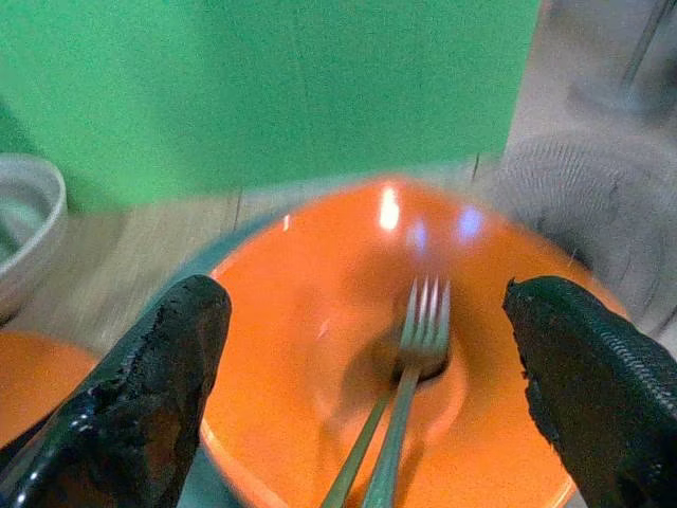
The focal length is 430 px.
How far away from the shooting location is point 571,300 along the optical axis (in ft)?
0.264

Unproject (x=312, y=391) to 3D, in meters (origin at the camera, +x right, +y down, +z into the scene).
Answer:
(-0.014, 0.076, 0.234)

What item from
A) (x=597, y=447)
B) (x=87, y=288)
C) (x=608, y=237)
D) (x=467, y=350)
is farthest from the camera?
(x=608, y=237)

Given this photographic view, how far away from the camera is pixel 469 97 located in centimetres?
30.9

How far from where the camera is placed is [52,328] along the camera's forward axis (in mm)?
288

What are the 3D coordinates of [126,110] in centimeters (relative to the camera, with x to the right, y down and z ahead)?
(-14.0, -9.3, 28.4)

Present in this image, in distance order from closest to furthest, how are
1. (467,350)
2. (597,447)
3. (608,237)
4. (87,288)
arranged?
(597,447), (467,350), (87,288), (608,237)

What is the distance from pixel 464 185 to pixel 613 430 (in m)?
0.319

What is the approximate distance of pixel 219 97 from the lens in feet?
0.934

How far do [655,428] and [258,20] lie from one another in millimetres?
268

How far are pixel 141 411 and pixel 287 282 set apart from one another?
0.588 feet

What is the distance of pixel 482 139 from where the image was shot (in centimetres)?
33.7

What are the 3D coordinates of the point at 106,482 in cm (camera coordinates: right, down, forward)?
(-3.2, 3.2, 6.0)

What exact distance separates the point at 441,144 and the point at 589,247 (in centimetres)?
49.7

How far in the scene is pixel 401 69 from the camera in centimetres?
28.7

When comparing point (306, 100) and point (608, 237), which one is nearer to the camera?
point (306, 100)

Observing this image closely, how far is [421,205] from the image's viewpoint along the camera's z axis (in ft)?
0.829

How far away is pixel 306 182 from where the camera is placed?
1.118 feet

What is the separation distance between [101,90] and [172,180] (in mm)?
76

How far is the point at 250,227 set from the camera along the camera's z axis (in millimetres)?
335

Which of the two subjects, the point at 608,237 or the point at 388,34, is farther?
the point at 608,237

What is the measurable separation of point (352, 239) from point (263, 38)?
0.135m
